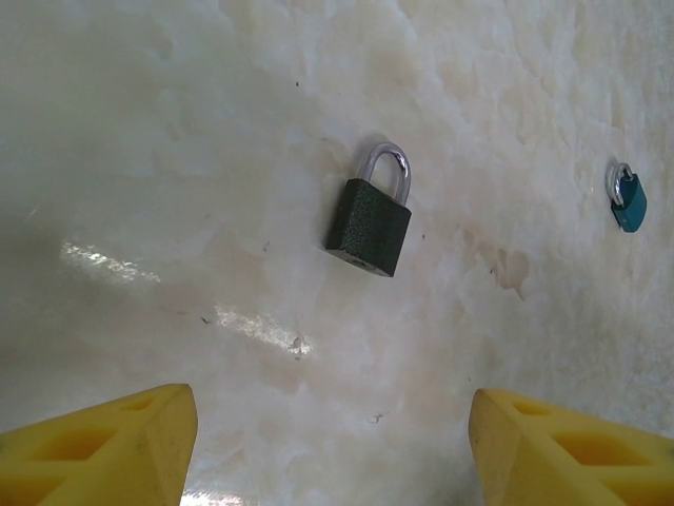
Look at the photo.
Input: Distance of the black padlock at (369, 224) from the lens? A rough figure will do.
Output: 0.15 meters
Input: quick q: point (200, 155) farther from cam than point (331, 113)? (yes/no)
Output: no
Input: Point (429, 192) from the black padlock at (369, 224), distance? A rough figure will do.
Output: 0.05 meters
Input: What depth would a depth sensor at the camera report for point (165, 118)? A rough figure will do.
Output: 0.12 meters
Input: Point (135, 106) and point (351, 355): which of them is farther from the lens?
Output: point (351, 355)
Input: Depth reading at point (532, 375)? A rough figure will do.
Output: 0.27 meters
